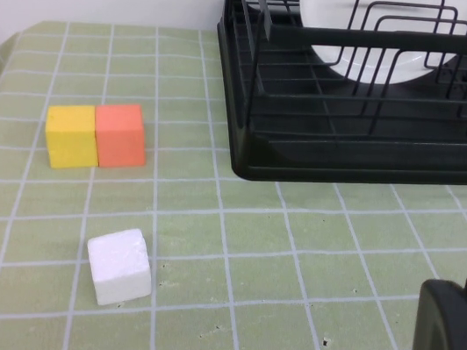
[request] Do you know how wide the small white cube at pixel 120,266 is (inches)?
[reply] about 1.3 in
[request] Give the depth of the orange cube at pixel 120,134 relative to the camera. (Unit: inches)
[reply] about 16.2 in
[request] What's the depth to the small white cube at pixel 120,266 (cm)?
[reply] about 31.5 cm
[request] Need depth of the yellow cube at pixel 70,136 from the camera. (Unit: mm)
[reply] about 405 mm
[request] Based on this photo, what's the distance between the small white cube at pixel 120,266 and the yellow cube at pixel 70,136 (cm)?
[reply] about 13.8 cm
